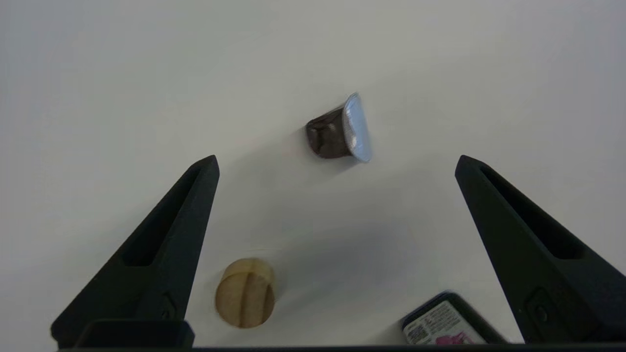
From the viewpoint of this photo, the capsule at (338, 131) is 157 mm away.
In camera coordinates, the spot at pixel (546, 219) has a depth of 84 mm.
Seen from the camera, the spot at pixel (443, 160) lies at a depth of 182 mm.
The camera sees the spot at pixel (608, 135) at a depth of 184 mm.
